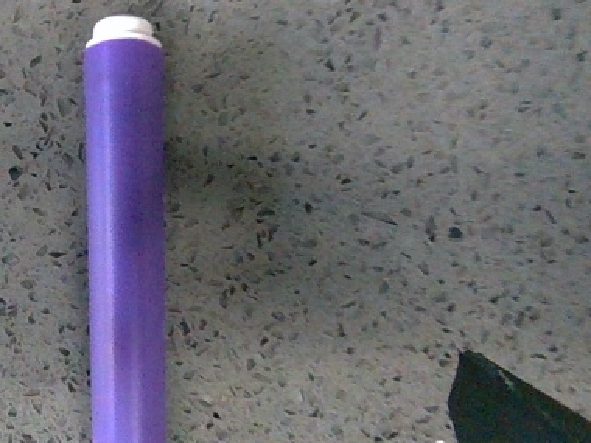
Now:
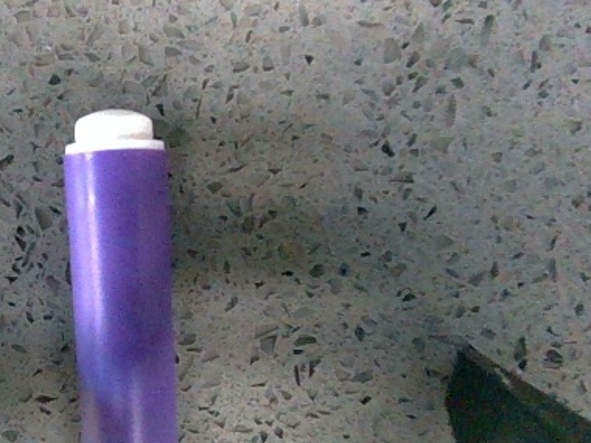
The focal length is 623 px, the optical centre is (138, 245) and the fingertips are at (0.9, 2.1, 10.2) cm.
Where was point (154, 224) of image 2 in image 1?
[153, 102]
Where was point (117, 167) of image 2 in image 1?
[126, 52]
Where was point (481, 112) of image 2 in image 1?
[399, 40]
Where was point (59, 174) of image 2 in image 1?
[77, 70]
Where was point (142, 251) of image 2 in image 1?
[144, 126]
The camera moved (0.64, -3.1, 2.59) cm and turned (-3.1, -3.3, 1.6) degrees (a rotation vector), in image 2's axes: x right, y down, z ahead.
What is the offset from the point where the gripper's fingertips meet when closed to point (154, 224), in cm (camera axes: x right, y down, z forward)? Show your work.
Same point in image 1: (153, 102)
Lens distortion: small
With the camera's turn undone = (153, 102) rotated by (3.1, 3.3, -1.6) degrees = (185, 65)
Shift in y = 65 − 224 = -159 px
Pixels from centre = 65 − 245 = -180 px
Depth = (focal length × move down − pixels from centre × move ahead) ÷ shift = (623 × (-3.1) − (-180) × 2.59) ÷ (-159) = (-1931.3 − (-466.2)) ÷ (-159) = -1465.1 ÷ (-159) = 9.2 cm
Right of the camera = (x − centre x) × depth ÷ focal length = (154 − 138) × 9.2 ÷ 623 = 0.2 cm
Down from the camera = (y − centre y) × depth ÷ focal length = (224 − 245) × 9.2 ÷ 623 = -0.3 cm
Offset = (right, down, depth) − fingertips = (0.2, -0.3, 9.2) − (0.9, 2.1, 10.2) = (-0.7, -2.4, -1.0) cm
Would closing now pinch that exact spot? no
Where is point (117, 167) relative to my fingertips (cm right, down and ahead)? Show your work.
Same point in image 1: (126, 52)
Lens distortion: small
With the camera's turn undone = (126, 52) rotated by (3.1, 3.3, -1.6) degrees = (156, 14)
Shift in y = 14 − 167 = -153 px
Pixels from centre = 14 − 245 = -231 px
Depth = (focal length × move down − pixels from centre × move ahead) ÷ shift = (623 × (-3.1) − (-231) × 2.59) ÷ (-153) = (-1931.3 − (-598.29)) ÷ (-153) = -1333.01 ÷ (-153) = 8.7 cm
Right of the camera = (x − centre x) × depth ÷ focal length = (117 − 138) × 8.7 ÷ 623 = -0.3 cm
Down from the camera = (y − centre y) × depth ÷ focal length = (167 − 245) × 8.7 ÷ 623 = -1.1 cm
Offset = (right, down, depth) − fingertips = (-0.3, -1.1, 8.7) − (0.9, 2.1, 10.2) = (-1.2, -3.2, -1.5) cm
Would closing now pinch that exact spot? no
